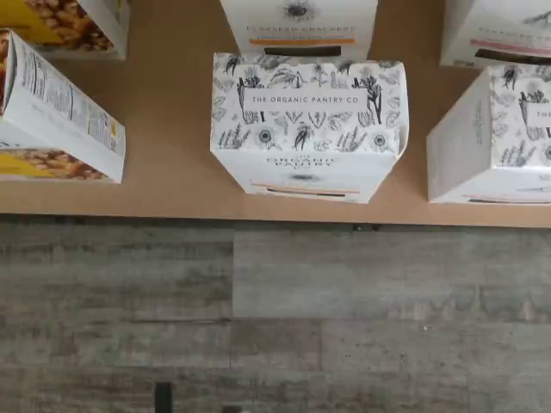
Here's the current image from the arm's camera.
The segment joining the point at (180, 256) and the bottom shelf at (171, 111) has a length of 16.0 cm.
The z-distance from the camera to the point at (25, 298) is 58.1 cm.
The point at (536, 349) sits 53.9 cm from the camera.
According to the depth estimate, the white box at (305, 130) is 32.2 cm from the camera.
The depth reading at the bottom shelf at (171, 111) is 52.1 cm.
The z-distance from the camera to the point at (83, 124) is 42.1 cm.
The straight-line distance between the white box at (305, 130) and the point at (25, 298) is 42.2 cm.
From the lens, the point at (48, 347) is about 57.2 cm away.
